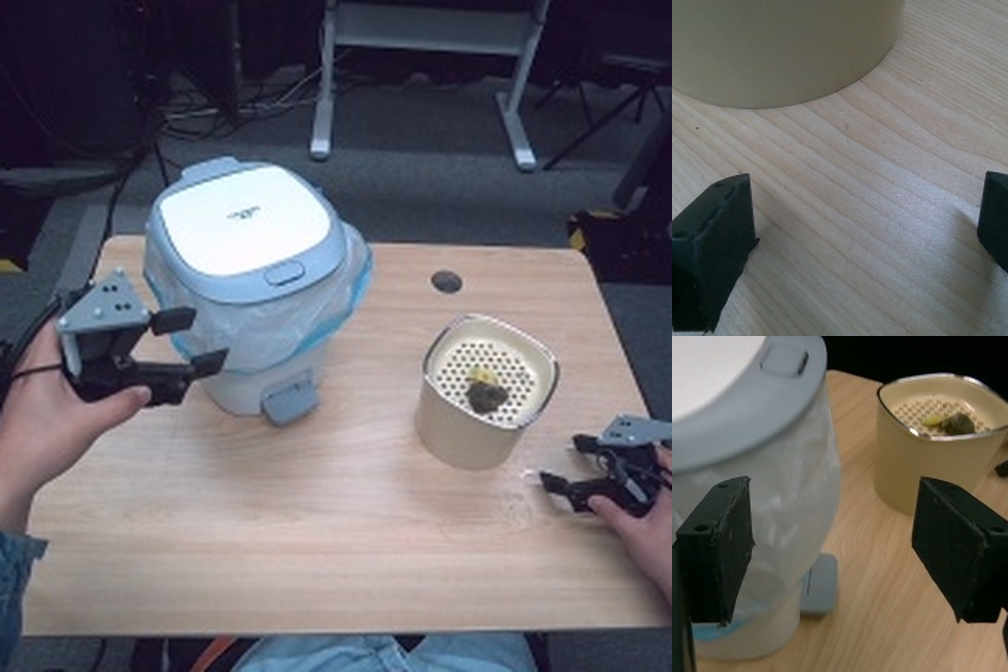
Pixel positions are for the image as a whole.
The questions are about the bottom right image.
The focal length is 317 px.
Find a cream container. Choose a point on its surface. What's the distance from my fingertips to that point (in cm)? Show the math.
Where the fingertips would meet: at (839, 516), depth ≈ 11.2 cm
Cream container: at (931, 444), depth ≈ 33.1 cm
Ahead = object depth − fingertip depth = 33.1 − 11.2 = 21.9 cm
Right of the fingertips ≈ 11.6 cm
Down from the fingertips ≈ -7.2 cm
Total distance = √(ahead² + right² + down²) = √(21.9² + 11.6² + (-7.2)²) = 25.8 cm
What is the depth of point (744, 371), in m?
0.155
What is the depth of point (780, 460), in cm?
13.8
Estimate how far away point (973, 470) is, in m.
0.367
